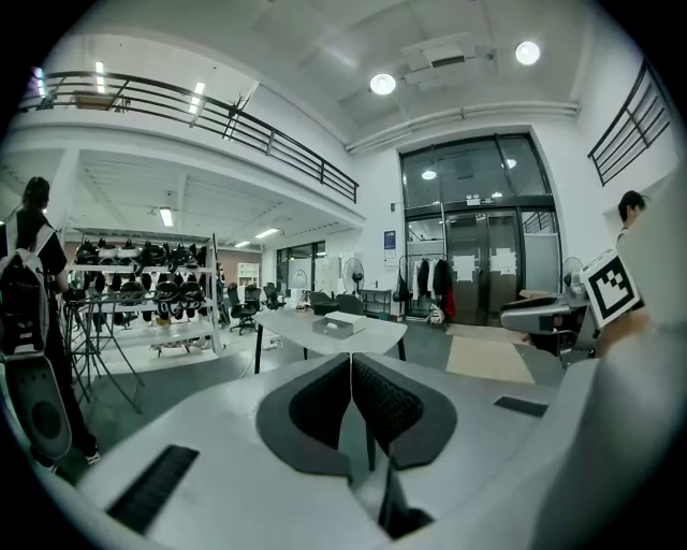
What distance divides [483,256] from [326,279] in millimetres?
3675

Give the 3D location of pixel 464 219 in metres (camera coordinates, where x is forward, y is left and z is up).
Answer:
(2.937, -2.538, 1.182)

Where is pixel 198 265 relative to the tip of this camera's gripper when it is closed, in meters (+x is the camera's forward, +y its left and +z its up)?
(1.370, 1.705, 0.154)

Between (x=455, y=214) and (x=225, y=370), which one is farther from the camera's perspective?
(x=455, y=214)

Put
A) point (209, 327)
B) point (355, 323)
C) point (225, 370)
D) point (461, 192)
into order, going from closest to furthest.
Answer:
point (355, 323)
point (225, 370)
point (209, 327)
point (461, 192)

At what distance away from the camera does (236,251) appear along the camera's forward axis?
548.4 cm

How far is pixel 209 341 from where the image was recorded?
2.076 metres

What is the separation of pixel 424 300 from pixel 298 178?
3.535 m

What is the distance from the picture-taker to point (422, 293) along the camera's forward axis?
9.908 feet

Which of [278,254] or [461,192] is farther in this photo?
[278,254]

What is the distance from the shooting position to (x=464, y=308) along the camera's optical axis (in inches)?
116.26

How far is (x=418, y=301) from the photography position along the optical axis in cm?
357.6

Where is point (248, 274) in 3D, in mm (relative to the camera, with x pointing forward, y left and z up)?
(5686, 3747, 5)

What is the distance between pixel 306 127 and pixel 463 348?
16.793 ft

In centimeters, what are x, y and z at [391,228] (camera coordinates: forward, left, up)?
(367.6, -106.8, 109.6)

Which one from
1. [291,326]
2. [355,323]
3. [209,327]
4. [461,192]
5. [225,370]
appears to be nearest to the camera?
[355,323]

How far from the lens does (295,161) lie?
102.60 inches

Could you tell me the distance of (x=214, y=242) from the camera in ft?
5.292

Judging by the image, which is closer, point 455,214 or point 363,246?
point 455,214

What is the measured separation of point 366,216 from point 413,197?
4.203 feet

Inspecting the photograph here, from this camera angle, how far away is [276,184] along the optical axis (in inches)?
83.93

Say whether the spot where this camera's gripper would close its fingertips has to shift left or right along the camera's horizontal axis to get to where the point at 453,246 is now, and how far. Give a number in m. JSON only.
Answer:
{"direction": "right", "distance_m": 2.309}

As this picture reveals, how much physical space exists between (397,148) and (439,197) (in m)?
1.742

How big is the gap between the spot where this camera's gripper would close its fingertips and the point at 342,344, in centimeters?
72.3

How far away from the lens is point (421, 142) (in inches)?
124.69

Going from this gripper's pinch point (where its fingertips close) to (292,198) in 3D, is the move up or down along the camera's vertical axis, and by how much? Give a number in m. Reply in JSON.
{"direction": "up", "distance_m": 1.283}

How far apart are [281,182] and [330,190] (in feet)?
3.397
